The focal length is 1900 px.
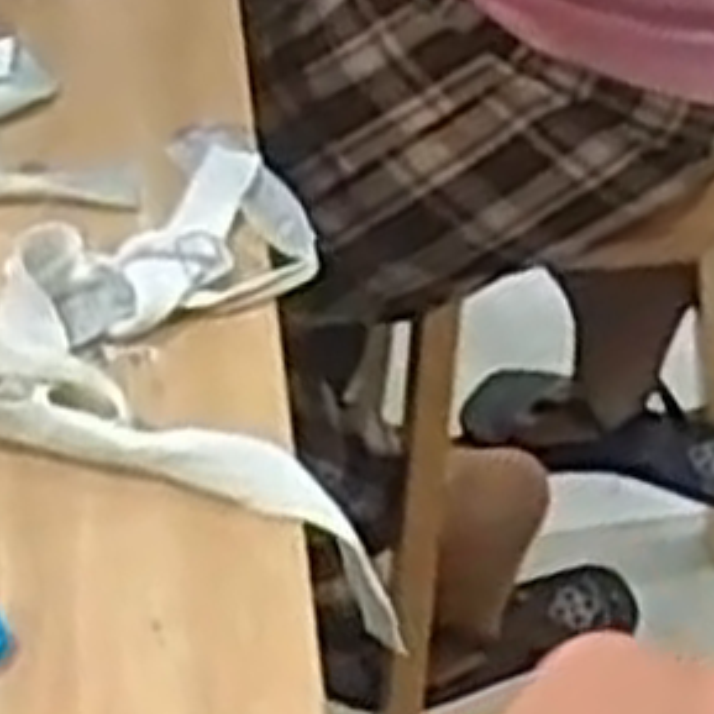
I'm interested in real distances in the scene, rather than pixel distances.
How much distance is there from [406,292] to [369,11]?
14.6 cm

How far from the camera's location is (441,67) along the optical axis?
93.0cm

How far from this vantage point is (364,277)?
3.154ft

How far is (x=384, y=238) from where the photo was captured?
946 mm

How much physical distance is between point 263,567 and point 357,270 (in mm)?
325

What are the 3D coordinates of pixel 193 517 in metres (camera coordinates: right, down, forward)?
(-0.057, 0.056, 0.666)

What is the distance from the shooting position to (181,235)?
761 mm

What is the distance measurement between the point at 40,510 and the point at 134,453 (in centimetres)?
3.8

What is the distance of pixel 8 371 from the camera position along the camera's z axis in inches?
27.73

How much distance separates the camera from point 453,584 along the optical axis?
125.8 cm

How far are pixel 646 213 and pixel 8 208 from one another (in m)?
0.344

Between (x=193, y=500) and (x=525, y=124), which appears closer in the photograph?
(x=193, y=500)

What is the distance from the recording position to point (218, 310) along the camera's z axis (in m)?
0.737

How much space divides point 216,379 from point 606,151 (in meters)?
0.299

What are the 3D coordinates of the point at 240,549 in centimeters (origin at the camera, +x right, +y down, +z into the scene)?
(-4.0, 6.6, 65.9)

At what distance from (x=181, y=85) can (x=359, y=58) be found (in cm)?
9.9

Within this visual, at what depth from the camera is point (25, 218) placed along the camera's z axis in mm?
787

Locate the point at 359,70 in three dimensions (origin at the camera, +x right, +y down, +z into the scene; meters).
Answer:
(0.001, -0.144, 0.948)

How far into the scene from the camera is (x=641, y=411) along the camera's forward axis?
150.5 centimetres

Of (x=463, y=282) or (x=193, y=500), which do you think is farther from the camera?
(x=463, y=282)
